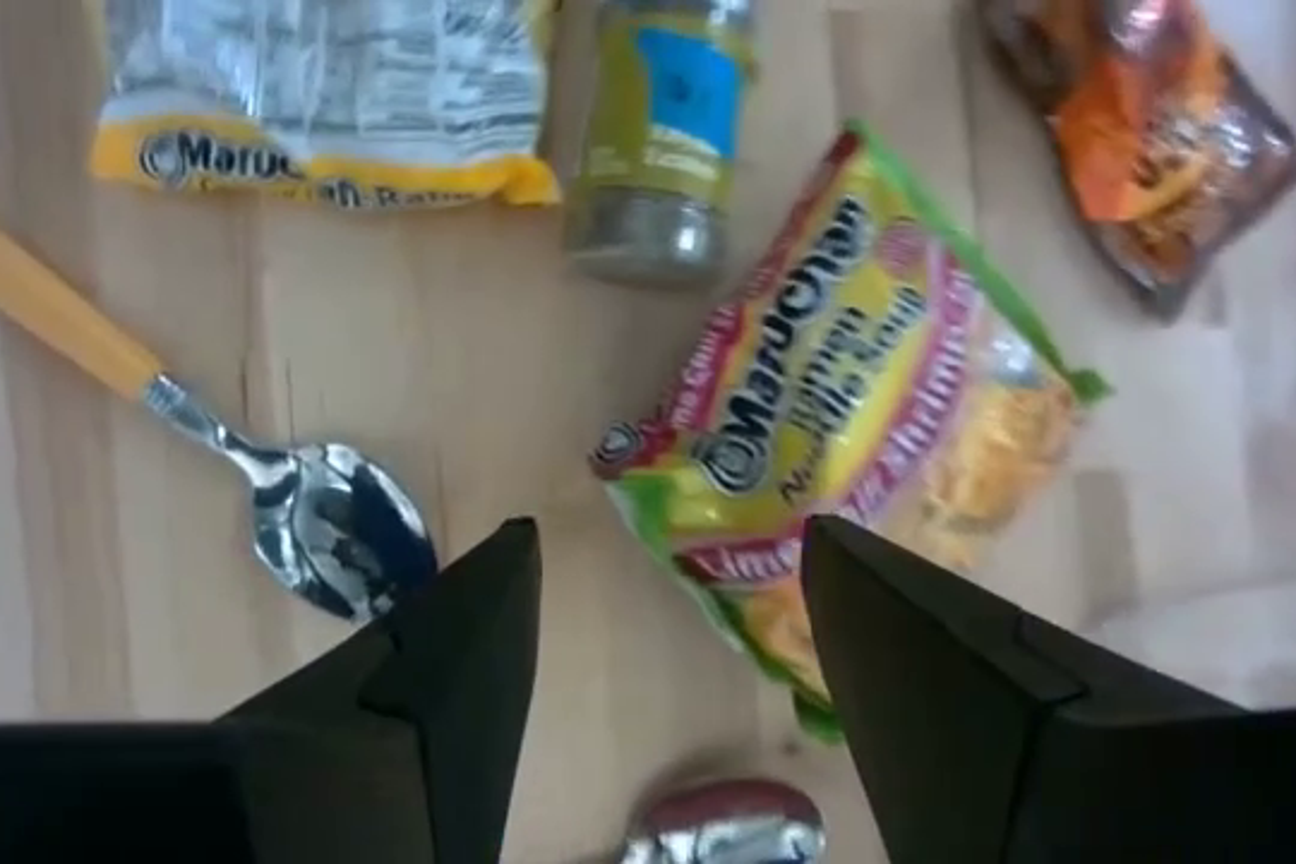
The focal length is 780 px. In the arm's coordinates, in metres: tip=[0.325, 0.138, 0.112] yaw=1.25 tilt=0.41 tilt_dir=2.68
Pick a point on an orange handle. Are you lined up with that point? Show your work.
Orange handle: pixel (73, 327)
Where the gripper would land: (635, 519)
Offset right in the image: about -0.152 m
Offset up in the image: about 0.052 m
Image right, in the arm's axes = (cos(yaw), sin(yaw)) = (cos(1.25), sin(1.25)) = (0.315, 0.949)
Image up, in the arm's axes = (-sin(yaw), cos(yaw)) = (-0.949, 0.315)
Move = offset right * image right + offset up * image up = -0.152 * (0.315, 0.949) + 0.052 * (-0.949, 0.315) = (-0.097, -0.128) m
Goal = tip + move = (0.325, 0.138) + (-0.097, -0.128) = (0.228, 0.010) m
Length of the move = sqrt((-0.097)^2 + (-0.128)^2) = 0.161 m
Lined up (within 0.02 m)? 0.161 >= 0.02, so no
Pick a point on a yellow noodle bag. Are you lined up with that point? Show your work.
Yellow noodle bag: pixel (320, 85)
Where the gripper would land: (635, 519)
Offset right in the image: about -0.079 m
Offset up in the image: about 0.108 m
Image right, in the arm's axes = (cos(yaw), sin(yaw)) = (cos(1.25), sin(1.25)) = (0.315, 0.949)
Image up, in the arm's axes = (-sin(yaw), cos(yaw)) = (-0.949, 0.315)
Move = offset right * image right + offset up * image up = -0.079 * (0.315, 0.949) + 0.108 * (-0.949, 0.315) = (-0.127, -0.041) m
Goal = tip + move = (0.325, 0.138) + (-0.127, -0.041) = (0.198, 0.097) m
Length of the move = sqrt((-0.127)^2 + (-0.041)^2) = 0.133 m
Lined up (within 0.02 m)? 0.133 >= 0.02, so no
